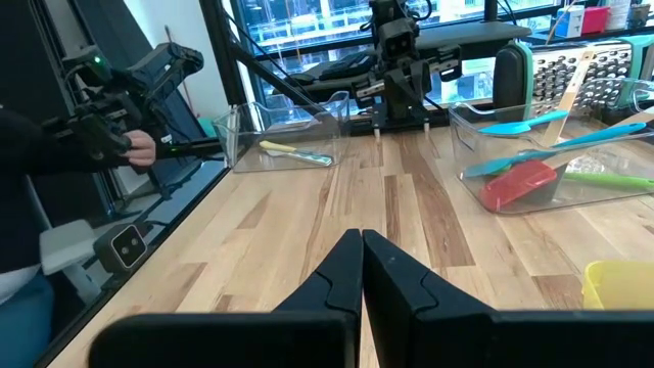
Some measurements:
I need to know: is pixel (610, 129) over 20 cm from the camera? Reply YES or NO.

YES

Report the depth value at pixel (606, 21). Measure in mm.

1927 mm from the camera.

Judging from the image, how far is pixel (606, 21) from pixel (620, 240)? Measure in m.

Best guess: 2.300 m.

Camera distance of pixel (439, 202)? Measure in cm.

Approximately 45.4 cm.

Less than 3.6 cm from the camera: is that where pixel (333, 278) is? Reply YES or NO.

NO

